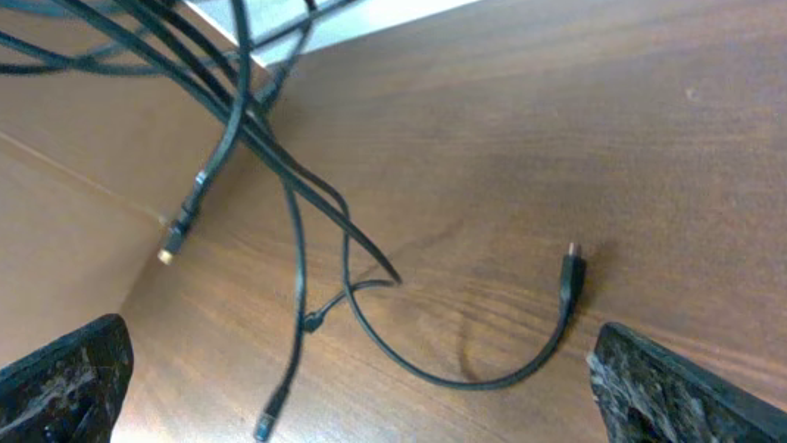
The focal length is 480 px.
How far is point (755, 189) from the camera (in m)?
0.308
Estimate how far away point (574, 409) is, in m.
0.312
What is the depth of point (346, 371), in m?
0.463
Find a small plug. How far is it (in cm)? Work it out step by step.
Position in the image: (572, 264)
Endpoints: (568, 314), (576, 245)
Size in the image = sqrt((576 - 568)^2 + (314 - 245)^2) = 69 px
Physical size ≈ 5.4 cm
Distance = focal length * physical size / size in the image = 480 * 5.4 / 69 = 37.6 cm
